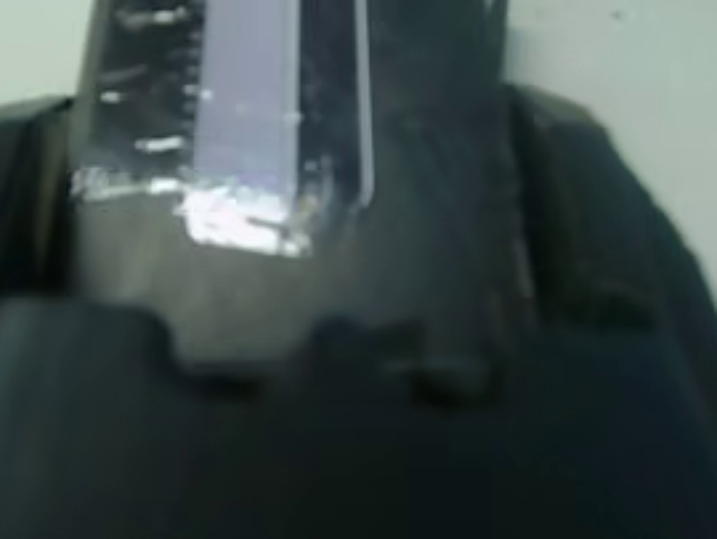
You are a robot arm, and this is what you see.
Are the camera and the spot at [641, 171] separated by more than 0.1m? yes
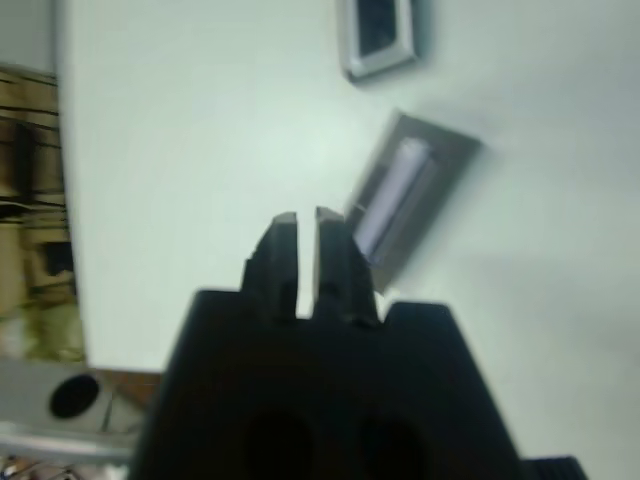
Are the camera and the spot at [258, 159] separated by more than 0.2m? yes
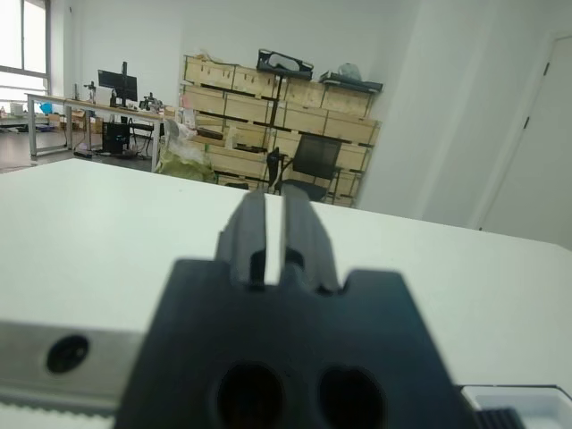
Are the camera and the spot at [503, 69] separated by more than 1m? yes
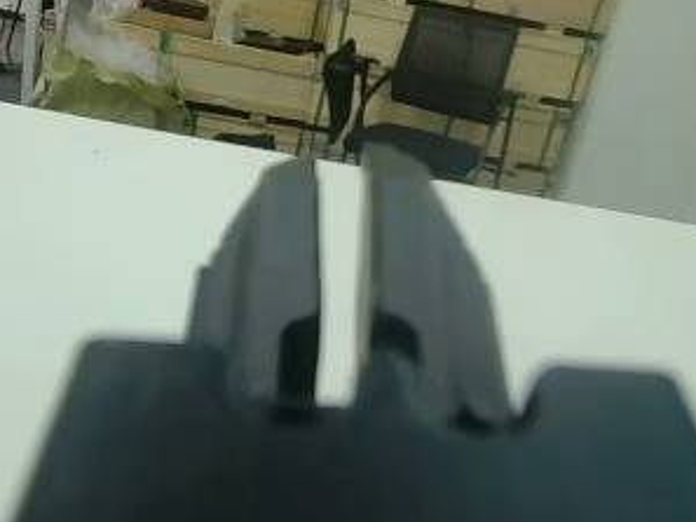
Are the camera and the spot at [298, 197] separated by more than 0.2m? no
